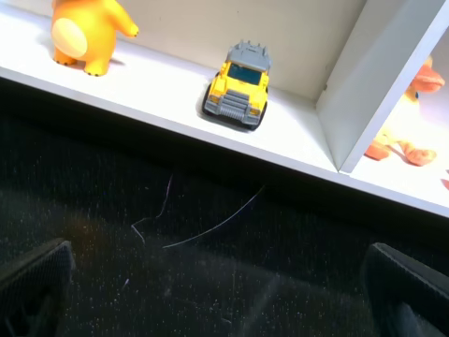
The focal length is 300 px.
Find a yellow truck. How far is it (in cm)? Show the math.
Pixel: (238, 85)
Endpoints: (217, 73), (267, 92)
Apparent span = sqrt((267 - 217)^2 + (92 - 73)^2) = 53 px
True span: about 5.3 cm
Distance from the camera = focal length * true span / apparent span = 300 * 5.3 / 53 = 30.0 cm
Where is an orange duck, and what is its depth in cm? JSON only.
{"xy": [400, 120], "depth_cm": 33.6}
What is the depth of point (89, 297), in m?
0.233
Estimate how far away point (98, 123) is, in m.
0.433
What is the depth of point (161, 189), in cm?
35.5
